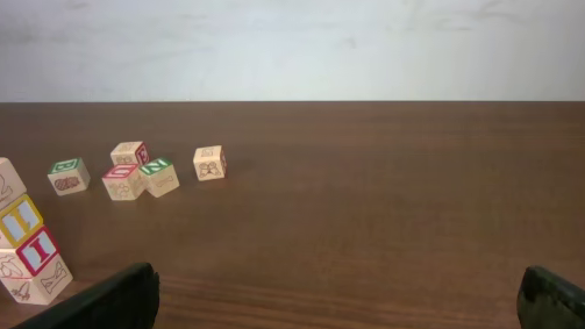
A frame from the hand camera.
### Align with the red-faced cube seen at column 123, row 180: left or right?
Left

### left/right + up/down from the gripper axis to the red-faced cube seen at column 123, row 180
234 millimetres left; 134 millimetres down

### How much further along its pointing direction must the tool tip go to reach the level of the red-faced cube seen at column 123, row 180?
284 millimetres

